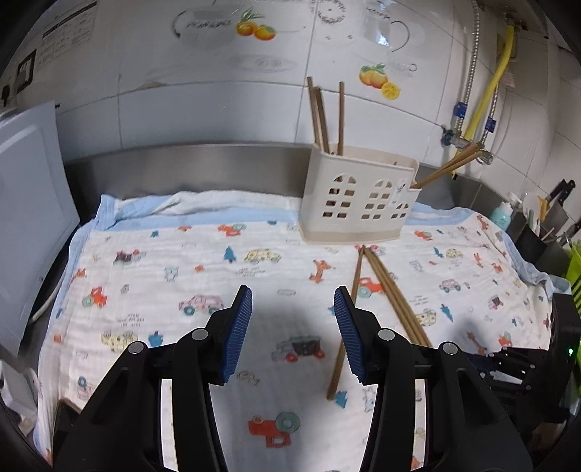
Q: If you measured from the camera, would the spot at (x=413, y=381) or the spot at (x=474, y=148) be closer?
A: The spot at (x=413, y=381)
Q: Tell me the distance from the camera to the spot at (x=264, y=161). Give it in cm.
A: About 36.7 centimetres
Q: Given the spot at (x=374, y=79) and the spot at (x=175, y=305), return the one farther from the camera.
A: The spot at (x=374, y=79)
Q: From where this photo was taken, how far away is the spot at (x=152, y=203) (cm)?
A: About 33.5 centimetres
